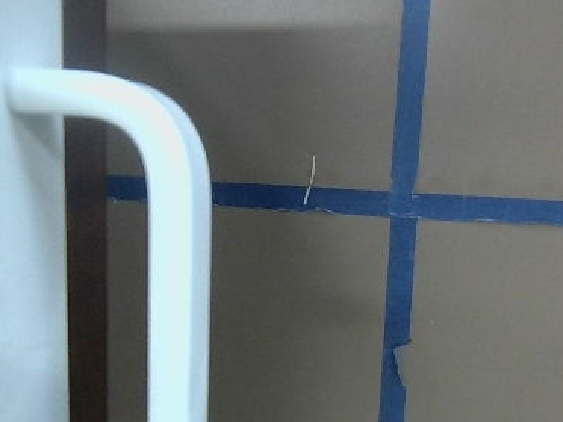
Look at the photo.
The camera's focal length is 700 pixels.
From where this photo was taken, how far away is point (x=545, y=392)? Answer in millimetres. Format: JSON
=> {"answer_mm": 255}
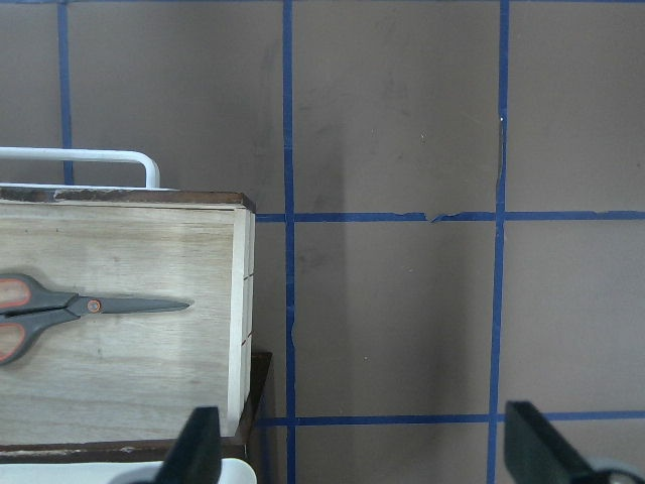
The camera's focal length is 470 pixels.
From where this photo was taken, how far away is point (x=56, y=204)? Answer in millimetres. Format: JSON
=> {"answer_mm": 371}
